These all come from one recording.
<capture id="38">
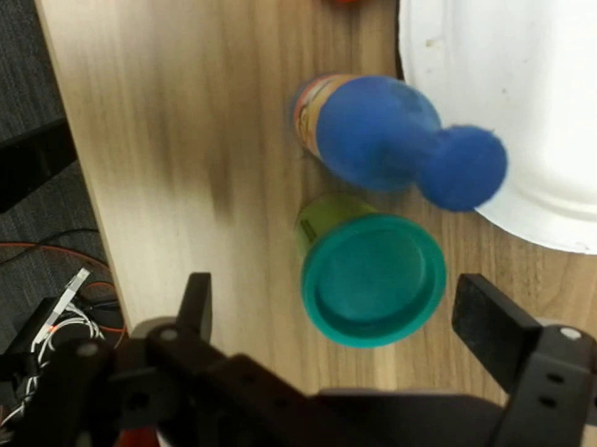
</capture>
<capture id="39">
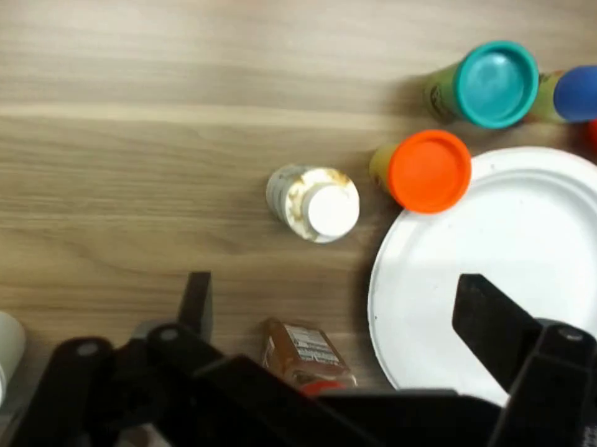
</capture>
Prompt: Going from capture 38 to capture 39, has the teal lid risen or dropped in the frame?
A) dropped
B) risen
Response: B) risen

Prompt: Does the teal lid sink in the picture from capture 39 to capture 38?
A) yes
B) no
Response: A) yes

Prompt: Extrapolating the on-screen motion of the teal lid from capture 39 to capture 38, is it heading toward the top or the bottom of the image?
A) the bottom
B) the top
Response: A) the bottom

